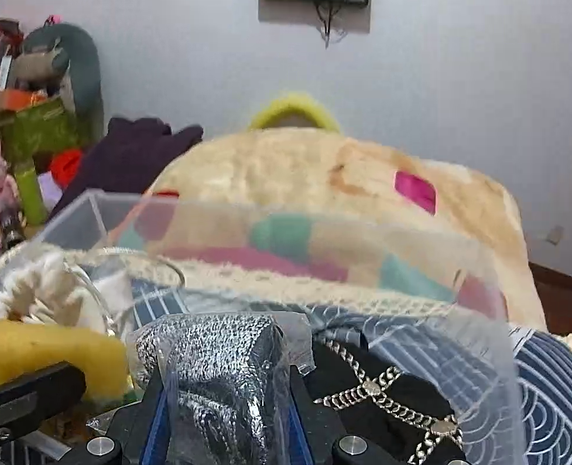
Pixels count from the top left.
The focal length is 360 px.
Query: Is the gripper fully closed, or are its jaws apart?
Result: Its jaws are apart, with a wrapped item between them.
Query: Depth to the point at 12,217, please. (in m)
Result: Its depth is about 0.77m.
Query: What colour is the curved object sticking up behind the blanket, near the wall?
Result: It is yellow.
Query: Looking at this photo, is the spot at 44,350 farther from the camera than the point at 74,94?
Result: Nope.
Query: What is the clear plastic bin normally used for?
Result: It is normally used for storing or carrying things.
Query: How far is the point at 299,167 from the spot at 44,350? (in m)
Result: Close to 0.57m.
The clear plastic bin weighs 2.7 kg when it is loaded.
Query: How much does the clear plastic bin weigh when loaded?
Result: It weighs 2.7 kg when loaded.
